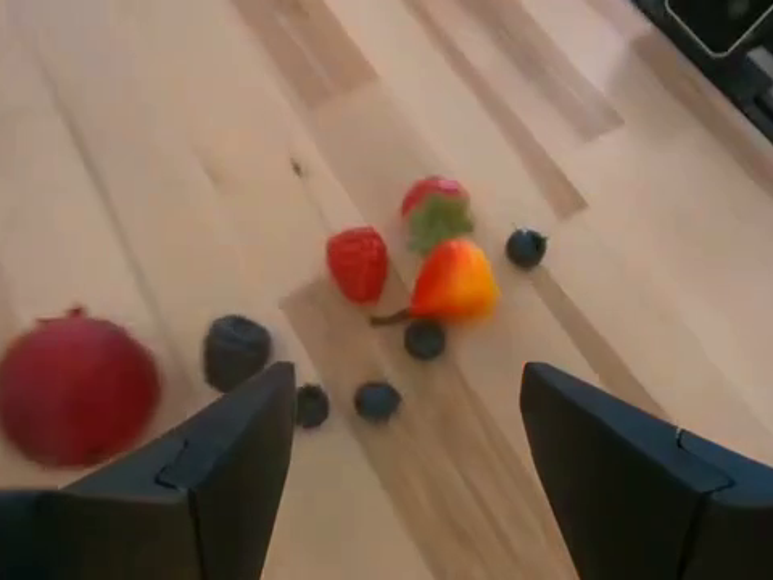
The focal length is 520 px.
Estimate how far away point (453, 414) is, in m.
0.186
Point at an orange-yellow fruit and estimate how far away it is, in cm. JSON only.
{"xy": [453, 281], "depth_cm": 17.8}
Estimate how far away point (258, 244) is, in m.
0.206
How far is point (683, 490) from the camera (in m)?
0.061
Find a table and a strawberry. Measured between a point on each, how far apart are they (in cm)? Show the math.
Table: at (44, 192), depth ≈ 20.9 cm
Strawberry: at (355, 263), depth ≈ 18.7 cm
Offset in the image plane ≈ 13.0 cm
Depth offset = 20.9 − 18.7 = 2.2 cm
Total distance = √(offset in the image plane² + depth offset²) = √(13.0² + 2.2²) = 13.2 cm
